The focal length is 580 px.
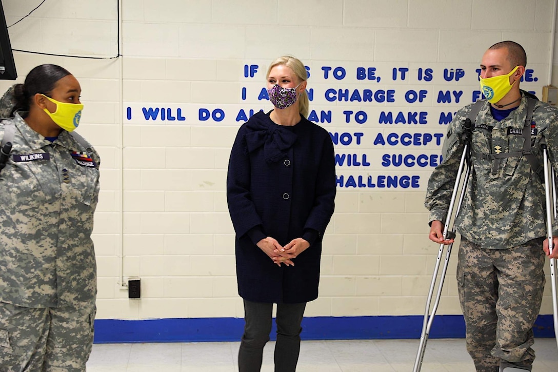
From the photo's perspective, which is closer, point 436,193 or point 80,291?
point 80,291

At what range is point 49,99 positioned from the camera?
2283 mm

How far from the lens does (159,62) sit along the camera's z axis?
386 cm

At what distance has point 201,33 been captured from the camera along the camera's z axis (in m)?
3.88

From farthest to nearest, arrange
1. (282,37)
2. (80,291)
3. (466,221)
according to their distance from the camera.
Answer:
(282,37), (466,221), (80,291)

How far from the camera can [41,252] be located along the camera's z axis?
223 cm

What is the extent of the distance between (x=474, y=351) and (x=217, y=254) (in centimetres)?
183

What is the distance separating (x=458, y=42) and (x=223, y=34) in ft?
5.40

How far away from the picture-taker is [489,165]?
9.14ft

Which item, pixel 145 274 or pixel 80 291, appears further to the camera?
pixel 145 274

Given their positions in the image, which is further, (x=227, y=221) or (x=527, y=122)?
(x=227, y=221)

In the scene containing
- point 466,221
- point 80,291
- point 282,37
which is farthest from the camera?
point 282,37

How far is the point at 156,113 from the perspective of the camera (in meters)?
3.89

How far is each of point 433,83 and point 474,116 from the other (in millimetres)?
1306

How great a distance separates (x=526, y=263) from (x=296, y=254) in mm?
1092

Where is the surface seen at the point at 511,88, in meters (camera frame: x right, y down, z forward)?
(1.10, -0.46, 2.74)

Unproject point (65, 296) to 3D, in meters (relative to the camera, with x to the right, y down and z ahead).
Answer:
(-0.85, 0.44, 2.29)

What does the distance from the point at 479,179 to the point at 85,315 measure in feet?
6.31

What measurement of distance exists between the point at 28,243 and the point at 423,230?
111 inches

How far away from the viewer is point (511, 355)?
108 inches

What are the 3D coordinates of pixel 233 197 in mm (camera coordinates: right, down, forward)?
(-214, 55, 2688)

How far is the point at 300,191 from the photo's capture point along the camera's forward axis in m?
2.72

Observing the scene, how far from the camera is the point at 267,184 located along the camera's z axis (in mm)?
2689
